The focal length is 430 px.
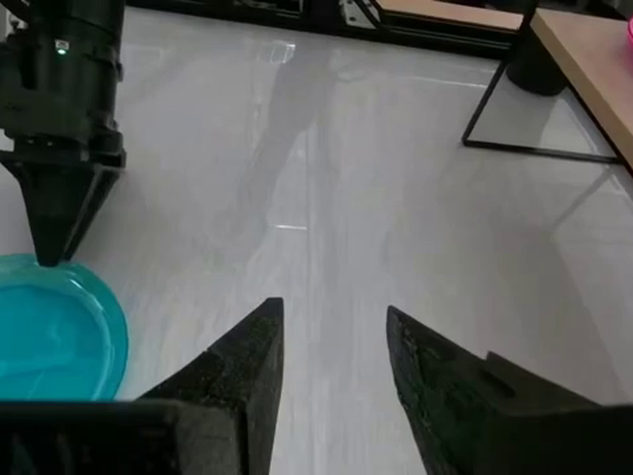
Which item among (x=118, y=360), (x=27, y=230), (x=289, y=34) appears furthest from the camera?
(x=289, y=34)

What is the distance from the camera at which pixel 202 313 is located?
0.297m

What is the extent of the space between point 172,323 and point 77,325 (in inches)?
2.37

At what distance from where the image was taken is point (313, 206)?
380 mm

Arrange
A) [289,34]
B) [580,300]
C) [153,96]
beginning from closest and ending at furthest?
[580,300] → [153,96] → [289,34]

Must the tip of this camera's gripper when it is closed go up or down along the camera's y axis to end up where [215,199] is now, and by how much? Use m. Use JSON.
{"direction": "up", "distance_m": 0.051}

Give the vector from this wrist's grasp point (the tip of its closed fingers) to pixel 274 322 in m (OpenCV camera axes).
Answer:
(-0.013, -0.001, -0.019)

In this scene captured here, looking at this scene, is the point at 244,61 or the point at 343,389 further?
the point at 244,61

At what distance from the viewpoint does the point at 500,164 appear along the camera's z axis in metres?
0.465

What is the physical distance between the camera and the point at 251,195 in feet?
1.228

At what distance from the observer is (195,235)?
33.7 cm

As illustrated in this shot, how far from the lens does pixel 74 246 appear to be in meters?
0.273

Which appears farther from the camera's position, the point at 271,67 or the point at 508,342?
the point at 271,67

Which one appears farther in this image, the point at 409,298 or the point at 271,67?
the point at 271,67

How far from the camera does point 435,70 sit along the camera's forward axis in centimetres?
56.7

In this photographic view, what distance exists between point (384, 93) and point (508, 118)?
0.493ft

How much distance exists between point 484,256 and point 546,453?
35.1cm

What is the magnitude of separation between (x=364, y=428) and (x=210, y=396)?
0.774 feet

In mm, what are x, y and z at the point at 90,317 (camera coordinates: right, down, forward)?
(-150, 53, 274)

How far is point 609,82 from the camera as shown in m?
0.310

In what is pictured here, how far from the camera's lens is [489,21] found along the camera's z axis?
653mm

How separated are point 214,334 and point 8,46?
218mm

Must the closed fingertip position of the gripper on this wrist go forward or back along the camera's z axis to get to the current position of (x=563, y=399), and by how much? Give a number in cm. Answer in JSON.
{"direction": "back", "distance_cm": 4.8}

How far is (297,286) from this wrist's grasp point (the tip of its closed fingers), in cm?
21.8

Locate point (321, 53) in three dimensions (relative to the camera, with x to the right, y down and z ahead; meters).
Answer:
(0.005, -0.234, 0.547)

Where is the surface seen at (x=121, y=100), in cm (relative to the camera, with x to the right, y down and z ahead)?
(-19.8, -13.9, 42.4)

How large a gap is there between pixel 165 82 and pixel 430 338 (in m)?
0.457
